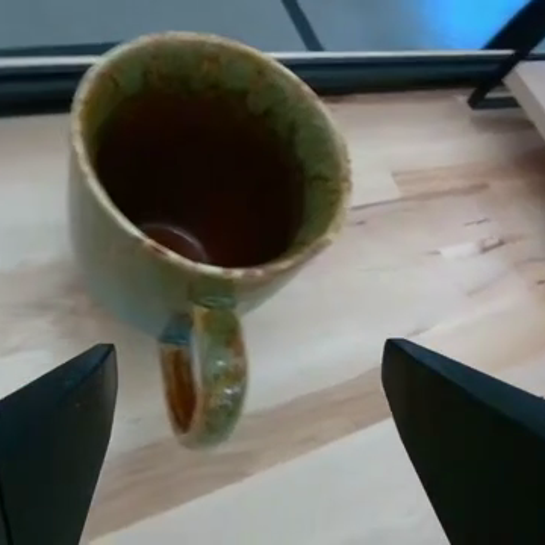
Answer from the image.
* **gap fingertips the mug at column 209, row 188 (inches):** 5.7
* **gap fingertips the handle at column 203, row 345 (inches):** 1.6
